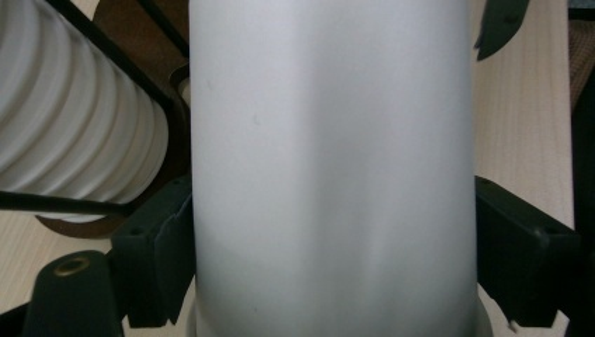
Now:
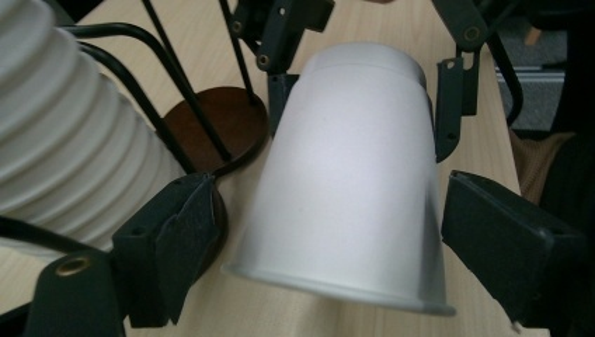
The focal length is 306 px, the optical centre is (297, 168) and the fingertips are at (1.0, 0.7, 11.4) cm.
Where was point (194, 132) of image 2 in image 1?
[143, 19]
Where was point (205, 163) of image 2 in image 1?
[161, 61]
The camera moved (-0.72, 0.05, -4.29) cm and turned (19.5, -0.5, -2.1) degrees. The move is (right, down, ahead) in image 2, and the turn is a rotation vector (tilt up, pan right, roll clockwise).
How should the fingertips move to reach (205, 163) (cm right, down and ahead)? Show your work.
Match in image 1: (161, 61)
Lens distortion: small
With the camera's turn undone = (161, 61) rotated by (-19.5, 0.5, 2.1) degrees = (174, 165)
Parallax in x = 174 - 205 = -31 px
Pixels from centre = 174 - 297 = -123 px
Depth = (focal length * move right - pixels from centre * move ahead) / parallax = (306 * (-0.72) - (-123) * (-4.29)) / (-31) = (-220.32 - 527.67) / (-31) = -747.99 / (-31) = 24.1 cm
Right of the camera = (x - centre x) * depth / focal length = (205 - 297) * 24.1 / 306 = -7.2 cm
Down from the camera = (y - centre y) * depth / focal length = (163 - 168) * 24.1 / 306 = -0.4 cm
Offset = (right, down, depth) - fingertips = (-7.2, -0.4, 24.1) - (1.0, 0.7, 11.4) = (-8.2, -1.1, 12.7) cm
If I closed now, would that point be between the fingertips? no
